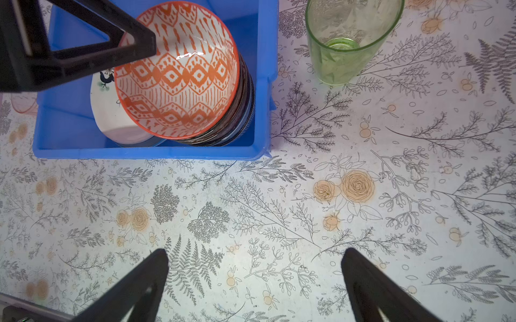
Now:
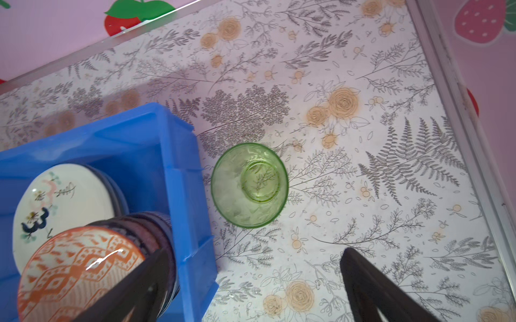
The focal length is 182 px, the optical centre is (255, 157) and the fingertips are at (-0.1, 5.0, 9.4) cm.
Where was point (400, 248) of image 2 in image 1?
[501, 151]
